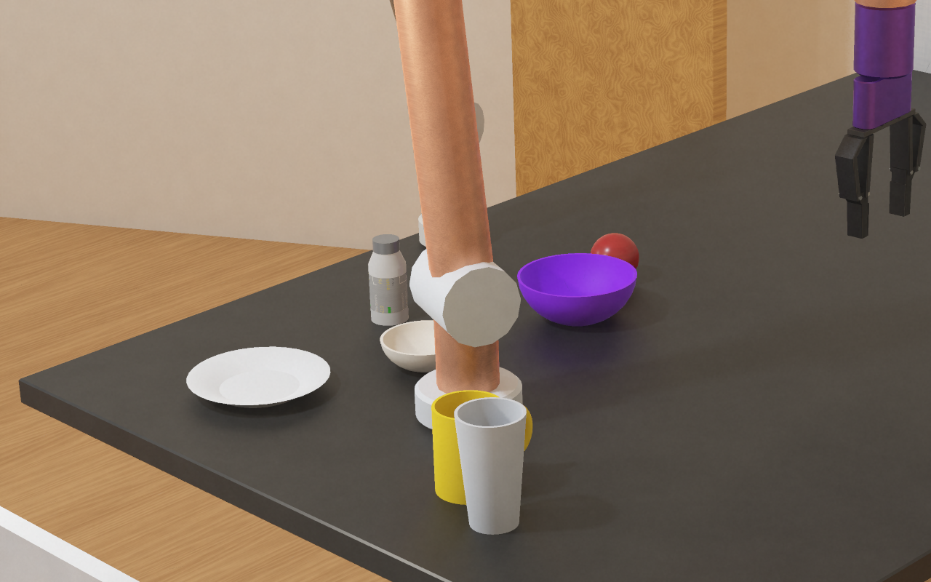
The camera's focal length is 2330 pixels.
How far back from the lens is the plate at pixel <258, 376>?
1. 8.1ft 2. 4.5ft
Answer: 1
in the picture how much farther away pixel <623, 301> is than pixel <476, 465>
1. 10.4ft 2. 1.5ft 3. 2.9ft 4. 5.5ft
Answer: 2
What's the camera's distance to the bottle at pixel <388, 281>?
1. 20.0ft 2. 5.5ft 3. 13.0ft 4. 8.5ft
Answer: 4
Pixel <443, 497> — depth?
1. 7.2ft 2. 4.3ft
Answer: 1
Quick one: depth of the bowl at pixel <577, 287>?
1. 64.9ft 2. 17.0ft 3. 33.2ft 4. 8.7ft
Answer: 4
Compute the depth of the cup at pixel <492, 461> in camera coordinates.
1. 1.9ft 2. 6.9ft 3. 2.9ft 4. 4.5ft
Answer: 2
